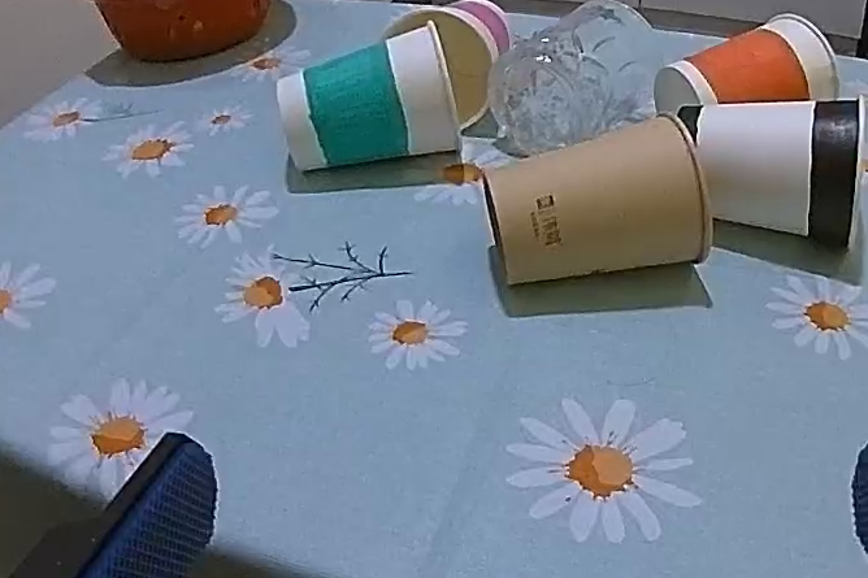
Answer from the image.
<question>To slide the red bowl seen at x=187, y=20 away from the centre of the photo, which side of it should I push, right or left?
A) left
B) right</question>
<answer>B</answer>
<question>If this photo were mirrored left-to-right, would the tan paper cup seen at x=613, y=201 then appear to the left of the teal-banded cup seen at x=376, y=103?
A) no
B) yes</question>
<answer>B</answer>
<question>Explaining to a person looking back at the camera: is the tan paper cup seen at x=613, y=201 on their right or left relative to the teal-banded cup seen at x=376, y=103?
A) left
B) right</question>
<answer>A</answer>
